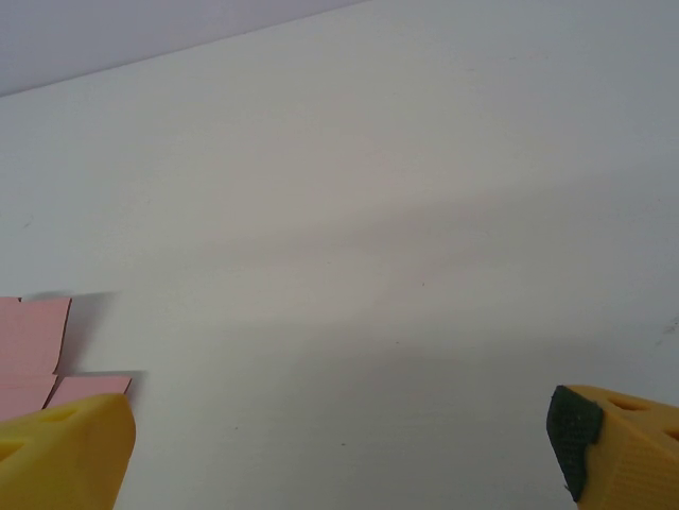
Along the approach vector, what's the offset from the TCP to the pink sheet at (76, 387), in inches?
2.8in
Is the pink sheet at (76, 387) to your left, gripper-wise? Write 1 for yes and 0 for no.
1
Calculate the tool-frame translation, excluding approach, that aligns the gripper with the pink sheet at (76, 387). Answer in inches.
left 4.8in, then down 2.5in
